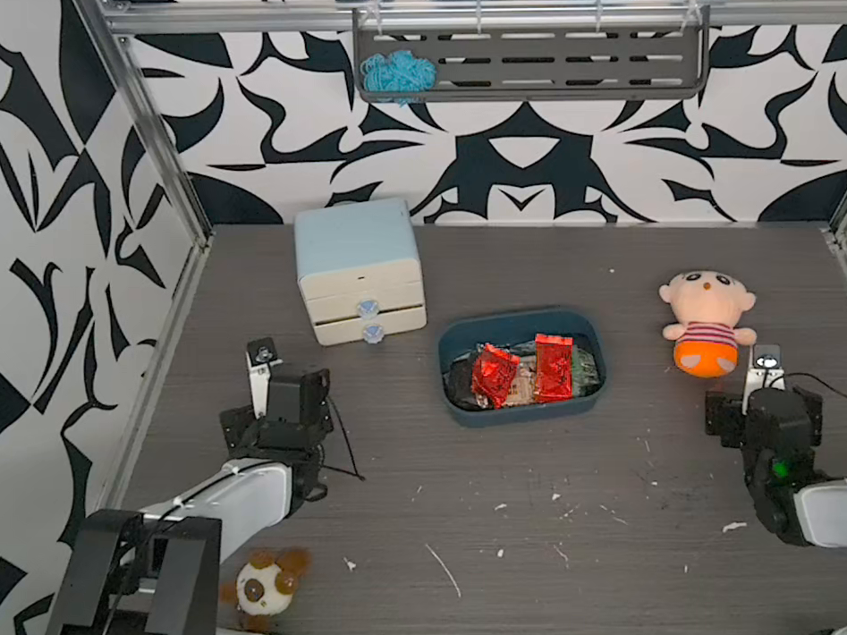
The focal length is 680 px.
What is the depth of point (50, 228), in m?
0.86
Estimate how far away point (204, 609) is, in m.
0.46
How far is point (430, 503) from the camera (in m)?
0.91
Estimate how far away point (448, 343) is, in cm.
99.7
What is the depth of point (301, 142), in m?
1.13
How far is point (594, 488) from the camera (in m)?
0.92
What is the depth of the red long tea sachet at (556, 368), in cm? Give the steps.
Edges: (556, 335), (556, 402)
Actual size ≈ 10.1 cm
Size in pixels = 402 − 335 = 67 px
Distance from the camera = focal length × actual size / size in pixels = 680 × 10.1 / 67 = 102.5 cm
